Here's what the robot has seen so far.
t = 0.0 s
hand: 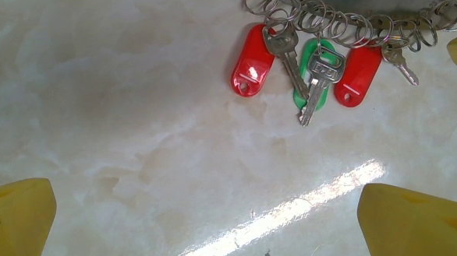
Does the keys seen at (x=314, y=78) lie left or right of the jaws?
right
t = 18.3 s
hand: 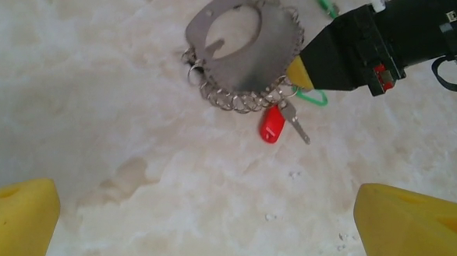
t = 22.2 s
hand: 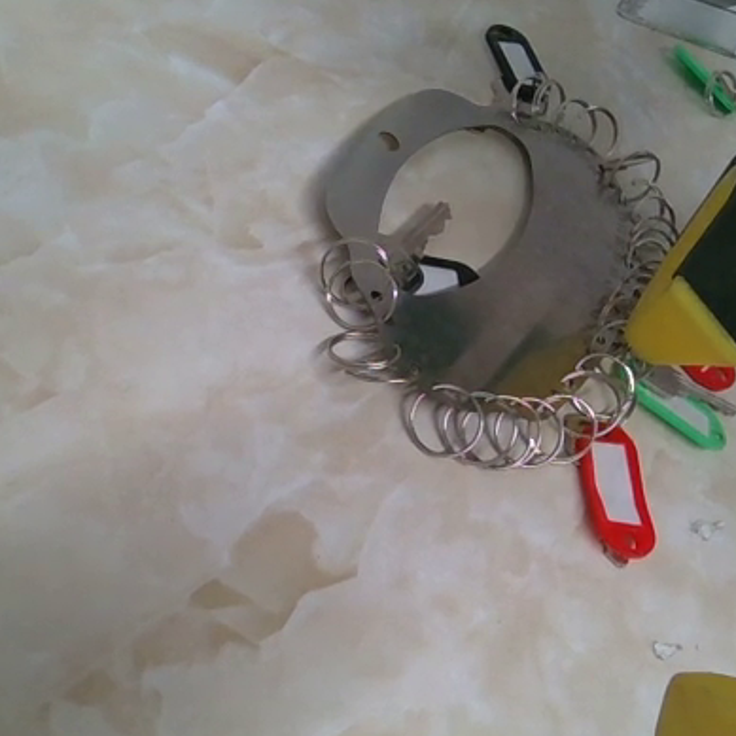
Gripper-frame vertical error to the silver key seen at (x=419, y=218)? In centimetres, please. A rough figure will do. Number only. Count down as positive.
-2
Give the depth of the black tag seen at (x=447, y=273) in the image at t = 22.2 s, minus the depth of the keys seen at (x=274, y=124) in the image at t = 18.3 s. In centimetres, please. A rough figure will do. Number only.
-4
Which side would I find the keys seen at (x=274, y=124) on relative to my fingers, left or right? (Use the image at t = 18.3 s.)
right
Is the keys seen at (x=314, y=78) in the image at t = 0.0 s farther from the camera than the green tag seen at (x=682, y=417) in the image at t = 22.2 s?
no
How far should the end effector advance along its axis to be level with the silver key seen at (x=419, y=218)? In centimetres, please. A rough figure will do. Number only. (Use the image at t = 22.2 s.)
21
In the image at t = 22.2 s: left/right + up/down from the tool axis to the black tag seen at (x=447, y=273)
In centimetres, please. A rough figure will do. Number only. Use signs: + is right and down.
(+5, -1)
